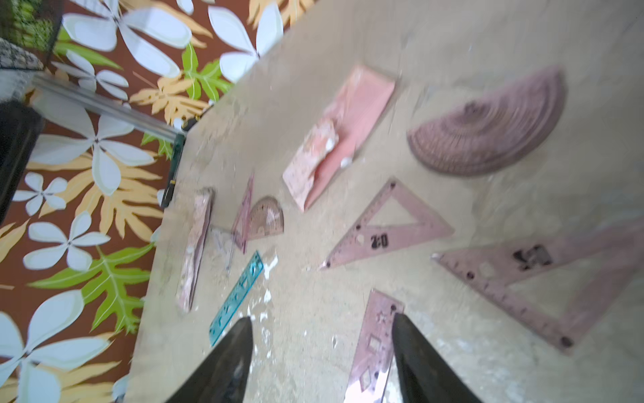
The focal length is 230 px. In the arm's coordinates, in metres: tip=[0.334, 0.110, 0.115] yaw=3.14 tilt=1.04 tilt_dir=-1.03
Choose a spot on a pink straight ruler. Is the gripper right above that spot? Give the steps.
Pink straight ruler: at (376, 335)
Spot straight below the gripper: (415, 315)
Error right in the picture: about -0.034 m
Error up in the picture: about -0.016 m
Picture right, in the arm's axes = (cos(yaw), sin(yaw)) = (cos(3.14), sin(3.14)) = (-1.000, 0.002)
Picture up, in the arm's axes = (-sin(yaw), cos(yaw)) = (-0.002, -1.000)
Move = error right * picture right + error up * picture up = -0.034 * (-1.000, 0.002) + (-0.016) * (-0.002, -1.000) = (0.034, 0.016) m
New position = tip + move = (0.334, 0.110) + (0.034, 0.016) = (0.368, 0.126) m
Length of the move = sqrt(0.034^2 + 0.016^2) = 0.038 m
Lined up (within 0.02 m)? 0.038 >= 0.02, so no
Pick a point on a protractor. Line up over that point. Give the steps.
Protractor: at (487, 128)
Spot straight below the gripper: (415, 315)
Error right in the picture: about 0.070 m
Error up in the picture: about 0.119 m
Picture right, in the arm's axes = (cos(yaw), sin(yaw)) = (cos(3.14), sin(3.14)) = (-1.000, 0.002)
Picture up, in the arm's axes = (-sin(yaw), cos(yaw)) = (-0.002, -1.000)
Move = error right * picture right + error up * picture up = 0.070 * (-1.000, 0.002) + 0.119 * (-0.002, -1.000) = (-0.070, -0.119) m
New position = tip + move = (0.334, 0.110) + (-0.070, -0.119) = (0.264, -0.009) m
Length of the move = sqrt((-0.070)^2 + (-0.119)^2) = 0.138 m
Lined up before moving (within 0.02 m)? 0.138 >= 0.02, so no
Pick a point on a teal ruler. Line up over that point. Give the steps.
Teal ruler: at (240, 292)
Spot straight below the gripper: (415, 315)
Error right in the picture: about -0.246 m
Error up in the picture: about 0.013 m
Picture right, in the arm's axes = (cos(yaw), sin(yaw)) = (cos(3.14), sin(3.14)) = (-1.000, 0.002)
Picture up, in the arm's axes = (-sin(yaw), cos(yaw)) = (-0.002, -1.000)
Move = error right * picture right + error up * picture up = -0.246 * (-1.000, 0.002) + 0.013 * (-0.002, -1.000) = (0.246, -0.013) m
New position = tip + move = (0.334, 0.110) + (0.246, -0.013) = (0.580, 0.097) m
Length of the move = sqrt(0.246^2 + (-0.013)^2) = 0.246 m
Lined up before moving (within 0.02 m)? 0.246 >= 0.02, so no
